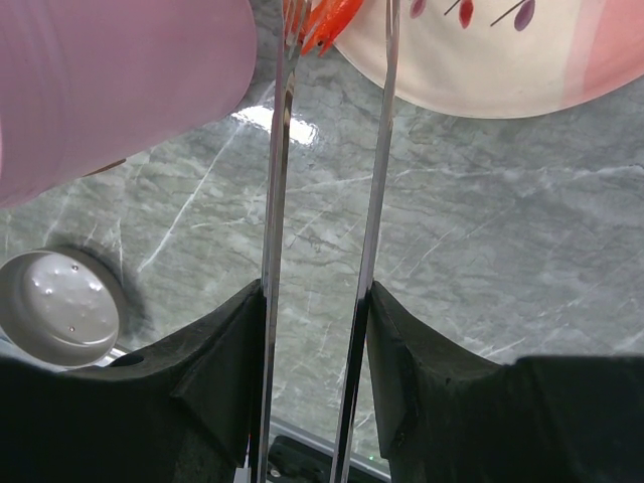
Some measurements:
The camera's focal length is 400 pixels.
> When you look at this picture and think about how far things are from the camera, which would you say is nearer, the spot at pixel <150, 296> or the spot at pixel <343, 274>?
The spot at pixel <343, 274>
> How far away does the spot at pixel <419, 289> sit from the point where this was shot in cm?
27.3 cm
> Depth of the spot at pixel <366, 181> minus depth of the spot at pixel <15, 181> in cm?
13.1 cm
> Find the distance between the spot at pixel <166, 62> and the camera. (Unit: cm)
15.4 cm
